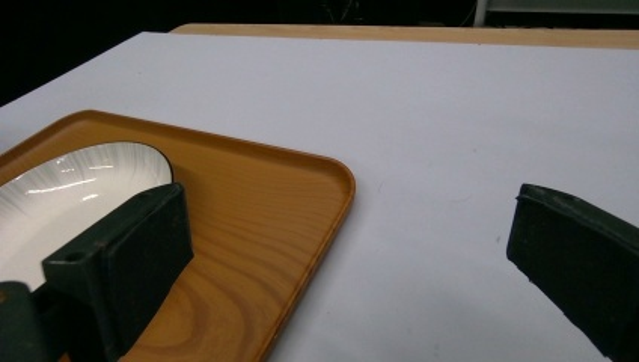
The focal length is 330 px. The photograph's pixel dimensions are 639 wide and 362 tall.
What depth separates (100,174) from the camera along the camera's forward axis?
27.5cm

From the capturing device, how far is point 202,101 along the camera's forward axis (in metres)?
0.376

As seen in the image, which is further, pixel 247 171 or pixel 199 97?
pixel 199 97

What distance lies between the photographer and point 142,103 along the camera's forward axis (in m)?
0.402

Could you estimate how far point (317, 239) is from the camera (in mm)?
208

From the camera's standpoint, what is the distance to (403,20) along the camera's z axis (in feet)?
5.442

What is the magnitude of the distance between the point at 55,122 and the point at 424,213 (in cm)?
41.8

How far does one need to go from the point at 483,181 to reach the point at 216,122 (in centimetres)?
25.4

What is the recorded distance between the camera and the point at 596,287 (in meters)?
0.067

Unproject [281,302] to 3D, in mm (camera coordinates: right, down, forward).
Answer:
(-21, 67, 181)

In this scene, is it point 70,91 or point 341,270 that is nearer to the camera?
point 341,270

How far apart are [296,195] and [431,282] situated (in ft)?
0.358

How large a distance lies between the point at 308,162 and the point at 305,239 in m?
0.067

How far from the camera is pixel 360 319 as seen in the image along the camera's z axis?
0.168m

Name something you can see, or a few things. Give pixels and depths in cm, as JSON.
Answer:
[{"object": "plate", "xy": [68, 196], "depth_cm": 27.0}]

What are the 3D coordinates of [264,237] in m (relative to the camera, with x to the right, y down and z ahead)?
(-0.036, 0.038, 0.217)

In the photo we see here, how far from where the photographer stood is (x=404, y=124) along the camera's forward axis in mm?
283

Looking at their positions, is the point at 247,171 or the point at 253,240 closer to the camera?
the point at 253,240
